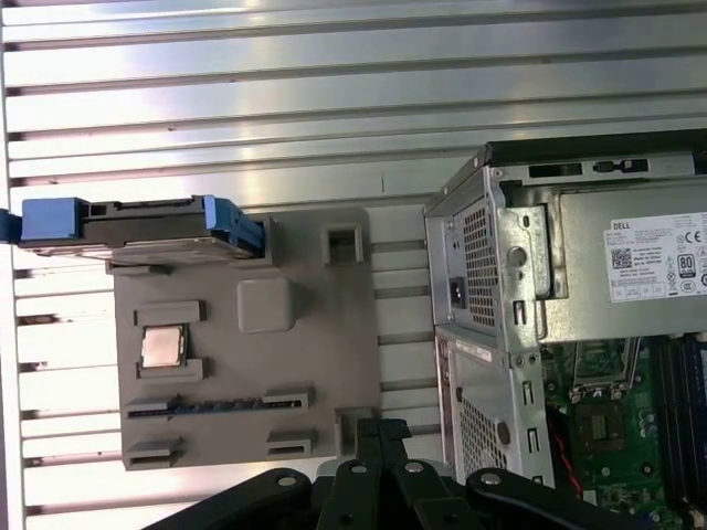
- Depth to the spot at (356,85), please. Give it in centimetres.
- approximately 38.4 cm
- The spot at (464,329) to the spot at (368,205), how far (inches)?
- approximately 5.4 in
